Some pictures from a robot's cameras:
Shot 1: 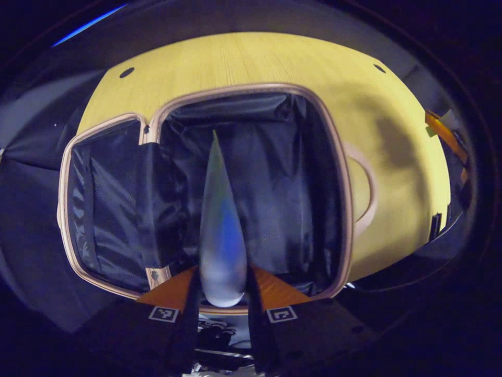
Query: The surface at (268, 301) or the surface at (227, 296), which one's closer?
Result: surface at (268, 301)
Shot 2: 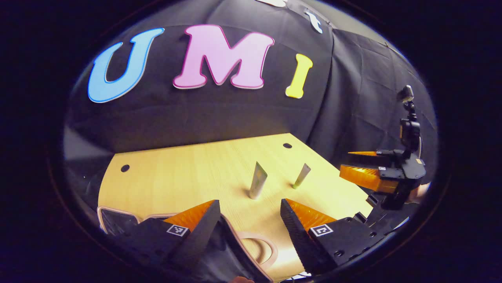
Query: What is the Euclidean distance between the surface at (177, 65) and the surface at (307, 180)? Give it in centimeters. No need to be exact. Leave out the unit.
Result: 70
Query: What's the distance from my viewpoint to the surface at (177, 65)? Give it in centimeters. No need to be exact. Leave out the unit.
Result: 29
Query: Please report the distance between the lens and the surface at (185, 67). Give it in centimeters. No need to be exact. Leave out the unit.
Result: 29
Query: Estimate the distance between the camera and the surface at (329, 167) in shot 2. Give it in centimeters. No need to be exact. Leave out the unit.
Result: 60
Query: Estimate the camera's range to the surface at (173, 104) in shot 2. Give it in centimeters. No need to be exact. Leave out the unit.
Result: 37
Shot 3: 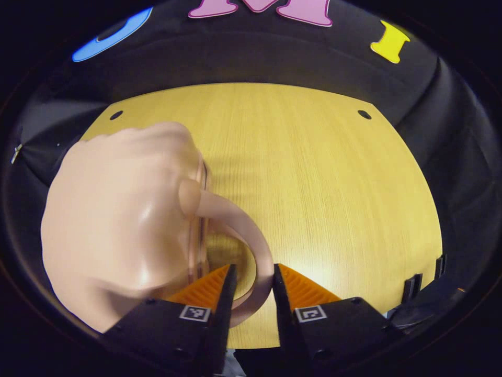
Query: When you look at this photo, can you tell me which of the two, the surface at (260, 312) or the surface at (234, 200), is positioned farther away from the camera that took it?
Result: surface at (234, 200)
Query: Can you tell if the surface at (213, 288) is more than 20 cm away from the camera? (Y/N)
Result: N
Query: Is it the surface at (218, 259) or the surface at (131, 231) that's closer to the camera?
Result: surface at (131, 231)
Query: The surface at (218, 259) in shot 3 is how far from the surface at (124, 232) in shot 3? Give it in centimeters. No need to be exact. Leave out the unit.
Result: 15
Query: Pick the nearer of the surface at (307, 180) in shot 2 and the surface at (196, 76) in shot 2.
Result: surface at (196, 76) in shot 2
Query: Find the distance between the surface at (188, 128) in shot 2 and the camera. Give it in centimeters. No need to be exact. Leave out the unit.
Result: 47
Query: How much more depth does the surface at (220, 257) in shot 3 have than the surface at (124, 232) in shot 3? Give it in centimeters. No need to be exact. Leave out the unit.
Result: 12
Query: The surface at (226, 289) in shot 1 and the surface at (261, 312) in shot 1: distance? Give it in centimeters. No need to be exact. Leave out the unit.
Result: 4
